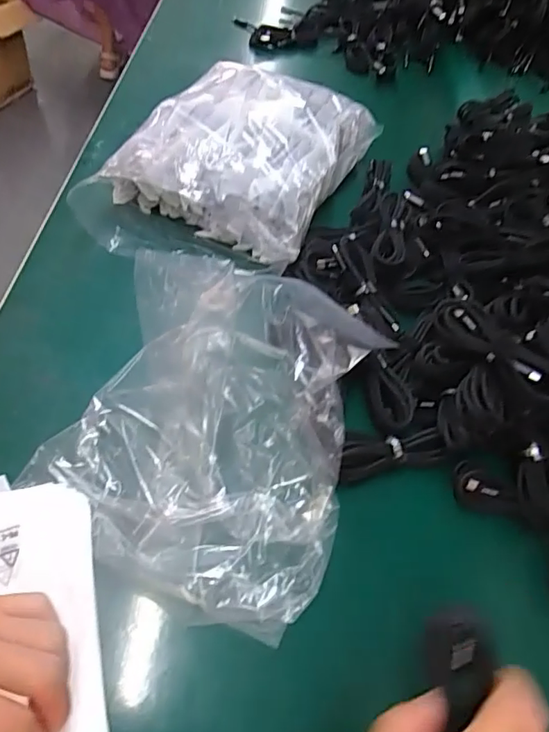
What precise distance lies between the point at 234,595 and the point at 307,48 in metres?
0.740

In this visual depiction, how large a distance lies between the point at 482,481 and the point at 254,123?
381 millimetres

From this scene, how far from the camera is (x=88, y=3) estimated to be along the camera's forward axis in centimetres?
147.1

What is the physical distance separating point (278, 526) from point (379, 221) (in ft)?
1.064

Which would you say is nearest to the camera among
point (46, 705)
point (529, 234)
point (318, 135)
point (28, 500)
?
point (46, 705)

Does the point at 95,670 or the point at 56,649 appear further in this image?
the point at 95,670

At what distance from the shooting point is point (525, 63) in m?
0.757

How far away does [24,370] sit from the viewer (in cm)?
41.4

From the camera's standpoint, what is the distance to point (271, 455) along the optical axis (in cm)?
39.9

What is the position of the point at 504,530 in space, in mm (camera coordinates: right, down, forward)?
(164, 118, 375)

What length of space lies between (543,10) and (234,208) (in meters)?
0.593

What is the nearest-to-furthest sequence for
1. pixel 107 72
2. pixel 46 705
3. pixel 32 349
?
pixel 46 705
pixel 32 349
pixel 107 72

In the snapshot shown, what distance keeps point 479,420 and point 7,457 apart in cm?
34.1

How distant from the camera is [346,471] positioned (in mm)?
394

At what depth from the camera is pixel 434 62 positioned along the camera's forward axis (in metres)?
0.756

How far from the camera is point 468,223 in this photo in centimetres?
51.5

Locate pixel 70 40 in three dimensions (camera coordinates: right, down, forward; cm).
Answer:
(-64.8, -102.9, 164.2)

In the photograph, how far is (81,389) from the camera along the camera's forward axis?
41.2 centimetres

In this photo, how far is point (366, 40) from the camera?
73.7 centimetres

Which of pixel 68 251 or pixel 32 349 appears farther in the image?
pixel 68 251

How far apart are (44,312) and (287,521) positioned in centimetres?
27.5

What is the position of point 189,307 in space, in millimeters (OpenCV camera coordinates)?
(-62, -42, 372)

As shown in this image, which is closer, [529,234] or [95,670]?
[95,670]
